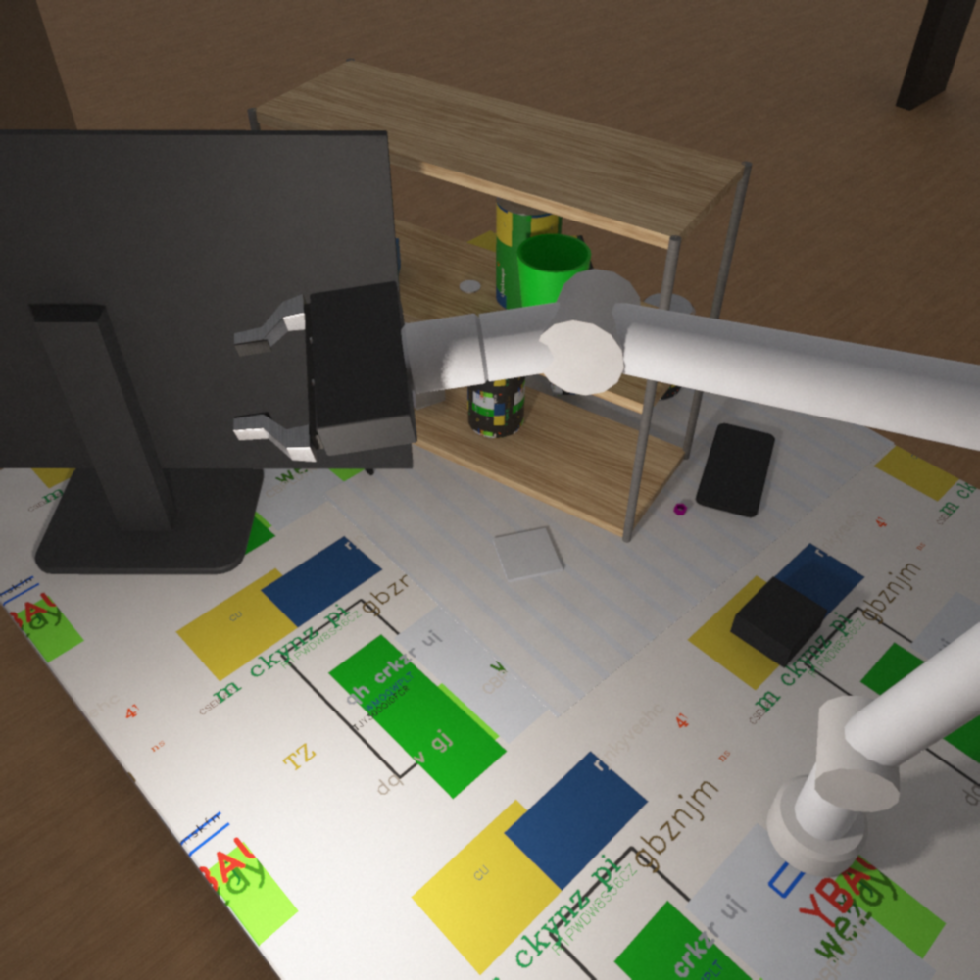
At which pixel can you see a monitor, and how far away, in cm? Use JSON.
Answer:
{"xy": [160, 318], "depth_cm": 83.2}

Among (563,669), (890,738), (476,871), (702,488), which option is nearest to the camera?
(890,738)

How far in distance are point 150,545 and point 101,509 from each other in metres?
0.086

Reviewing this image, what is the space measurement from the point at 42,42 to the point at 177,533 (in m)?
1.867

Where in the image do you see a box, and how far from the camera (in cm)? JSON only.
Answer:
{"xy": [778, 621], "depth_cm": 88.8}

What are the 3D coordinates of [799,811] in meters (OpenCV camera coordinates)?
(0.247, 0.258, 0.736)

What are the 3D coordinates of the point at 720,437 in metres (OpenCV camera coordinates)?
(0.277, -0.063, 1.105)

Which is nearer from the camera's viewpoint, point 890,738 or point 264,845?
point 890,738

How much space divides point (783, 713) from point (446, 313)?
1.710ft

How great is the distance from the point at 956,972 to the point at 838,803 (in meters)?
0.169

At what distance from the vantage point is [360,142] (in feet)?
2.348

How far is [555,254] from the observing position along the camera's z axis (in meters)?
0.911

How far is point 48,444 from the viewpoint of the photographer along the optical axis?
0.940 metres

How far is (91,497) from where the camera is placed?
1.030m

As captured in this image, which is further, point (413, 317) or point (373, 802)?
point (413, 317)

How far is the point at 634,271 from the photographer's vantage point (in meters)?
2.586

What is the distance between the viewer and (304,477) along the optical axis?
3.501 feet

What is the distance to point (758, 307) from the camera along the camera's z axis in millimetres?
2464

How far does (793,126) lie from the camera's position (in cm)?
325.9
